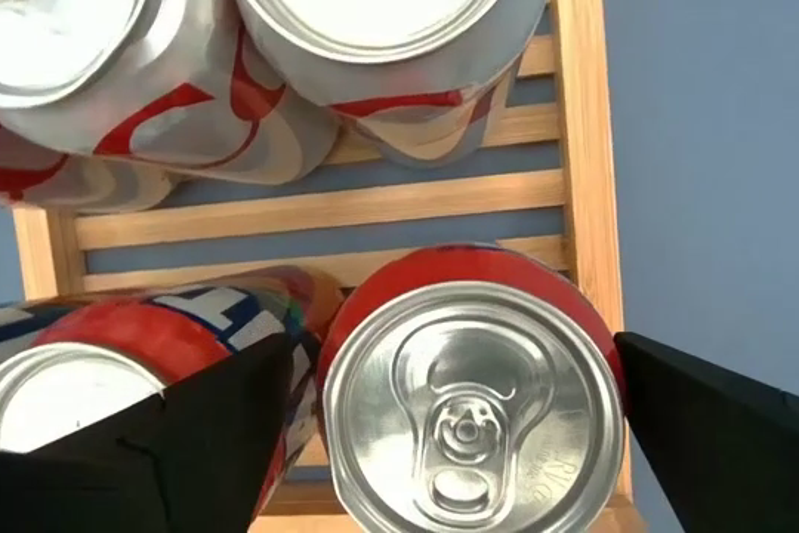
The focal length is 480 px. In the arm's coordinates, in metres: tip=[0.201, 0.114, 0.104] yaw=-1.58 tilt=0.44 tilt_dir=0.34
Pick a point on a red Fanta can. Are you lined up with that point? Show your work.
Red Fanta can: at (471, 415)
Spot straight below the gripper: (452, 354)
Error right in the picture ≈ 0.005 m
Error up in the picture ≈ -0.009 m
Picture right, in the arm's axes = (cos(yaw), sin(yaw)) = (cos(-1.58), sin(-1.58)) = (-0.009, -1.000)
Picture up, in the arm's axes = (-sin(yaw), cos(yaw)) = (1.000, -0.009)
Move = error right * picture right + error up * picture up = 0.005 * (-0.009, -1.000) + (-0.009) * (1.000, -0.009) = (-0.009, -0.005) m
Target = tip + move = (0.201, 0.114) + (-0.009, -0.005) = (0.192, 0.109) m
Distance to move = sqrt((-0.009)^2 + (-0.005)^2) = 0.010 m
Lined up (within 0.02 m)? 0.010 < 0.02, so yes
